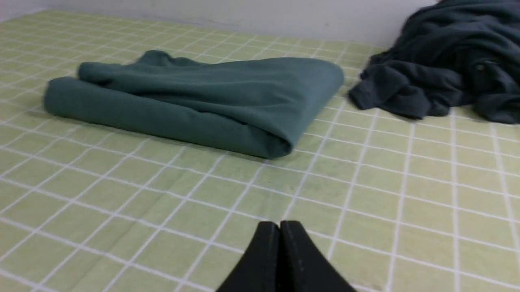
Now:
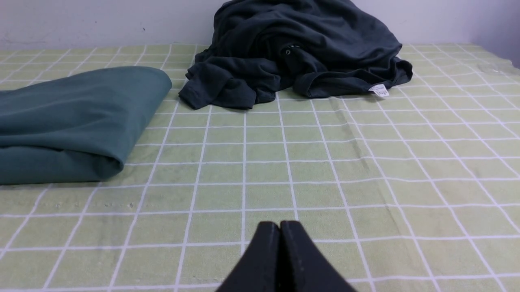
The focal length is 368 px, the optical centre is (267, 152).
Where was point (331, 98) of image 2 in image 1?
[517, 126]
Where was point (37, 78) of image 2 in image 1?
[228, 57]
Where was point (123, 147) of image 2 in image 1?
[296, 132]
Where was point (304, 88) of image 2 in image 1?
[489, 109]
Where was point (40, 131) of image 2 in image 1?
[231, 104]
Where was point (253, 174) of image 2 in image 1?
[413, 188]
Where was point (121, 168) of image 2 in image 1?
[289, 152]
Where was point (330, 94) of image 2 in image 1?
[517, 121]
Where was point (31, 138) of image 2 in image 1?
[223, 109]
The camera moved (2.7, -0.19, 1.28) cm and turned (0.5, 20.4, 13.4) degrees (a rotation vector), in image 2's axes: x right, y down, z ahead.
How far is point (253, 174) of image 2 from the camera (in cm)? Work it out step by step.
Same point in image 1: (413, 188)
Lens distortion: small
Corrected for the turn = (413, 188) rotated by (-0.5, -20.4, -13.4) degrees = (280, 171)
Parallax in x = 280 - 253 = 27 px
Pixels from centre = 280 - 267 = 13 px
Depth = (focal length × move right - pixels from centre × move ahead) / parallax = (368 × 2.7 - 13 × 1.28) / 27 = (993.6 - 16.64) / 27 = 976.96 / 27 = 36.2 cm
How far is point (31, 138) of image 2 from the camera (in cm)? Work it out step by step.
Same point in image 1: (223, 109)
Lens distortion: small
Corrected for the turn = (223, 109) rotated by (-0.5, -20.4, -13.4) degrees = (69, 137)
Parallax in x = 69 - 31 = 38 px
Pixels from centre = 69 - 267 = -198 px
Depth = (focal length × move right - pixels from centre × move ahead) / parallax = (368 × 2.7 - (-198) × 1.28) / 38 = (993.6 - (-253.44)) / 38 = 1247.04 / 38 = 32.8 cm
